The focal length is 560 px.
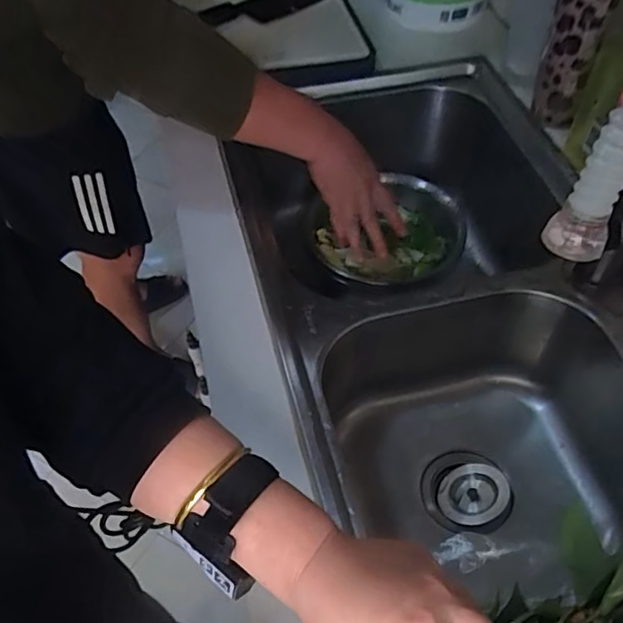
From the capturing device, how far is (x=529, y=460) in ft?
2.166

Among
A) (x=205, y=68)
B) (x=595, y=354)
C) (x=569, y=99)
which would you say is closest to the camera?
(x=205, y=68)

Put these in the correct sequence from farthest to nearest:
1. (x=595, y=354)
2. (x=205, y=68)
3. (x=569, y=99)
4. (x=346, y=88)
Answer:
(x=346, y=88), (x=569, y=99), (x=595, y=354), (x=205, y=68)

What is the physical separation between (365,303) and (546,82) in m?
0.402

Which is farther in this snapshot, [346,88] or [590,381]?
[346,88]

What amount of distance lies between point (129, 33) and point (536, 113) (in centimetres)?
54.0

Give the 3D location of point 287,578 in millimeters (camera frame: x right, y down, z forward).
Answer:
(-14, 160, 308)

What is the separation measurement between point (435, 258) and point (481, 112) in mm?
228

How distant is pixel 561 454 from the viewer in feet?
2.134

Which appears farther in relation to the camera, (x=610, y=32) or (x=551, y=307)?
(x=610, y=32)

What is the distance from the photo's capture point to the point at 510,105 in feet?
2.881

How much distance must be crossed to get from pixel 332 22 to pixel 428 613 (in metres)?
0.942

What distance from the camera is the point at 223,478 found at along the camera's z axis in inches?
12.87

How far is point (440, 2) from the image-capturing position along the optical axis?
97.7 centimetres

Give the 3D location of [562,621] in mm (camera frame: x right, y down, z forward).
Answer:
(157, 192, 309)

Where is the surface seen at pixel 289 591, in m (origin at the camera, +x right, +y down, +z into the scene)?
(-0.013, 0.168, 0.308)

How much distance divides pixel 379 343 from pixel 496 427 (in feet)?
0.611

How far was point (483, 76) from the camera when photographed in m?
0.933

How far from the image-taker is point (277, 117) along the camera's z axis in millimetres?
706

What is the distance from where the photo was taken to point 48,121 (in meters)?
0.908

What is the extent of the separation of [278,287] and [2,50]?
510 millimetres

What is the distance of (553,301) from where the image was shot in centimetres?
63.1

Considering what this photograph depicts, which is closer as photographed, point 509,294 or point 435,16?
point 509,294
